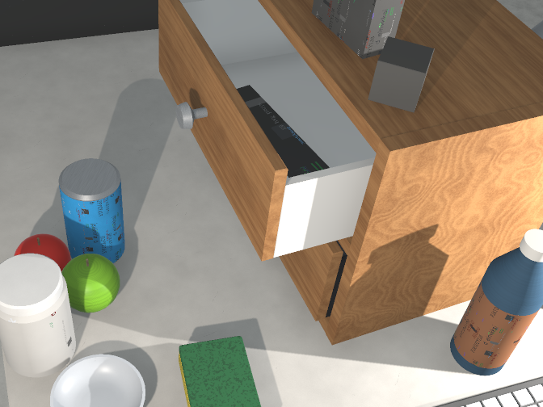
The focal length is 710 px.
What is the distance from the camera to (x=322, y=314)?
0.79m

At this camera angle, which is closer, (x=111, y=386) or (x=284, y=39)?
(x=111, y=386)

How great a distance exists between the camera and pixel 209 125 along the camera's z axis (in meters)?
0.72

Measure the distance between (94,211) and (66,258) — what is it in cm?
7.0

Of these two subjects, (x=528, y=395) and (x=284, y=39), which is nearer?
(x=528, y=395)

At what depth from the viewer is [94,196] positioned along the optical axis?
2.460ft

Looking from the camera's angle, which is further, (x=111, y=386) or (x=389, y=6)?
(x=111, y=386)

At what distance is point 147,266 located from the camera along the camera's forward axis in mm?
846

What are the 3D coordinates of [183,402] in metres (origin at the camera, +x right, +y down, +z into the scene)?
(-0.090, 0.204, 0.728)

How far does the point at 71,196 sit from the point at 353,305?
1.045ft

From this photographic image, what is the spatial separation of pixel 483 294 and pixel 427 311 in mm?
119

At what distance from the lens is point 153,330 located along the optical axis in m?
0.78

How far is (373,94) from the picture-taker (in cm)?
63.1

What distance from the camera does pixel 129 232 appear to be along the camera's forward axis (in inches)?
34.62

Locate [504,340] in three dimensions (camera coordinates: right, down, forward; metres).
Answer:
(0.239, 0.140, 0.740)

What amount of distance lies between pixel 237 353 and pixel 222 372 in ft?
0.09

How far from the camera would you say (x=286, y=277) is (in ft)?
2.81
